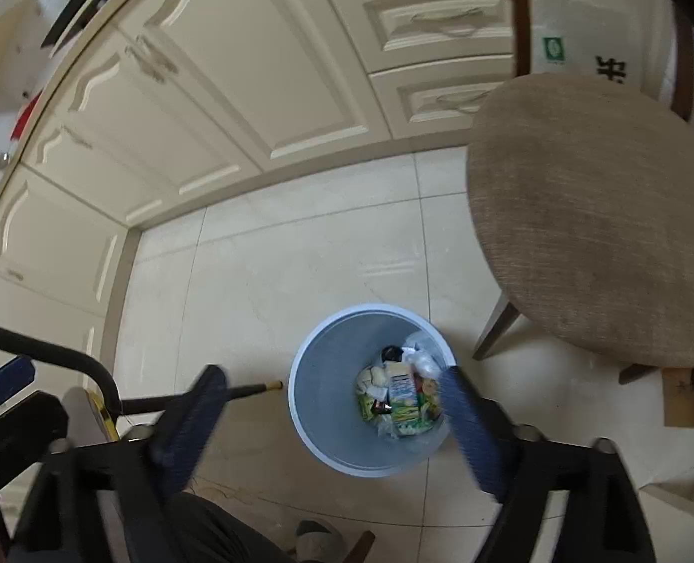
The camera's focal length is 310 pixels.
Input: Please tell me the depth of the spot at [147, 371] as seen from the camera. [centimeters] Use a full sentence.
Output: From the viewpoint of this photo, the spot at [147, 371] is 91.7 cm away.
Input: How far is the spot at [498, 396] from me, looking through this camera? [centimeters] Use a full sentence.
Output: The distance from the camera to the spot at [498, 396] comes out to 55.4 cm.
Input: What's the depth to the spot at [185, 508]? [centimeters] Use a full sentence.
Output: The distance from the camera to the spot at [185, 508] is 24.1 cm.
